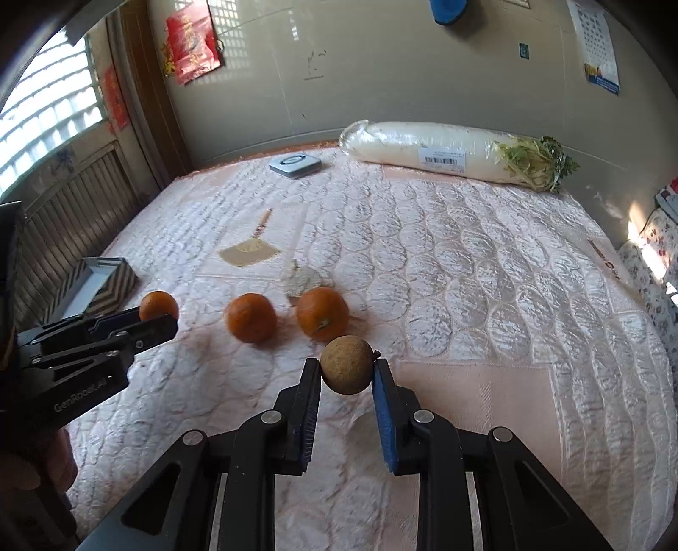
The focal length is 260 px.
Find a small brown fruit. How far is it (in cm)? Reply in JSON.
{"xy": [347, 356], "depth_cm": 11.3}
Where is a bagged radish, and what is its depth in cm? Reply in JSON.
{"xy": [500, 157], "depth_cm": 23.3}
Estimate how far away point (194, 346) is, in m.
0.18
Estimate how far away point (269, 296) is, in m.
0.20
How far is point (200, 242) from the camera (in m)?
0.28
